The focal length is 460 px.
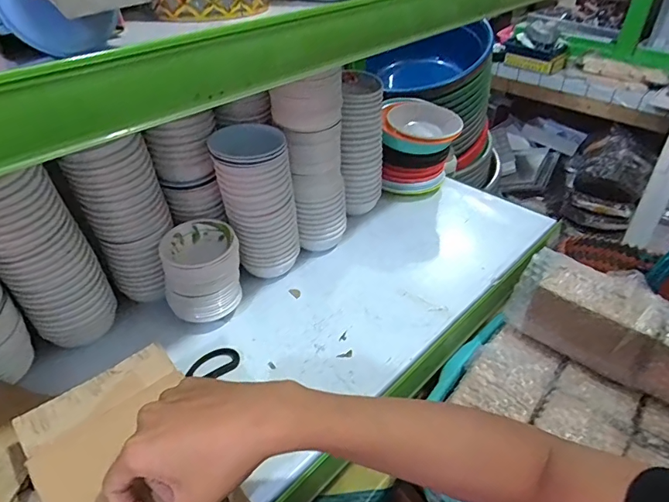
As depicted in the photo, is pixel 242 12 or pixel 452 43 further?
pixel 452 43

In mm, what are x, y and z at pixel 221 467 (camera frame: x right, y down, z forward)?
(-72, 138, 292)

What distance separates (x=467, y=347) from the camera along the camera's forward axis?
2.139 ft

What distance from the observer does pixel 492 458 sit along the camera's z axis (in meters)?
0.33

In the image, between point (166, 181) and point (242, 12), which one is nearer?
point (242, 12)

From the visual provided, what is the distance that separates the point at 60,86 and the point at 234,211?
1.020ft

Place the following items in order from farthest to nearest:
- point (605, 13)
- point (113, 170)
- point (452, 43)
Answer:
point (605, 13)
point (452, 43)
point (113, 170)

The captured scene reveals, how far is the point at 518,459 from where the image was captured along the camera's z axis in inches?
13.11

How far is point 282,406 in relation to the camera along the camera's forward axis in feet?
1.00

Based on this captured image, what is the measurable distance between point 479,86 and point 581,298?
0.66m

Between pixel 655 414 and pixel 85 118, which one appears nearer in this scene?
pixel 85 118

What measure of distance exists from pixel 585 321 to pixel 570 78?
1.69 metres

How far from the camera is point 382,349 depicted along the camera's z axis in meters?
0.55

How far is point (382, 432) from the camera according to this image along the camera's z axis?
32.0cm

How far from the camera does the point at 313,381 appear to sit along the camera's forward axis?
0.52 m

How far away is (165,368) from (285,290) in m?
0.23

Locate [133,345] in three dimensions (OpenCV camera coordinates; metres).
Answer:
(-0.248, 0.116, 0.566)

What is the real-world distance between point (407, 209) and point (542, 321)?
30.0 centimetres

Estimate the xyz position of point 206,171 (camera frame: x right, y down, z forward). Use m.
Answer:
(-0.155, -0.096, 0.555)

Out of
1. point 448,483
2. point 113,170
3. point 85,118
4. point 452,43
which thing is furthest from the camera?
point 452,43

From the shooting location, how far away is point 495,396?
1.722 feet

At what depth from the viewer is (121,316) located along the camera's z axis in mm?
582

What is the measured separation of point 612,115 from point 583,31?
0.42 m
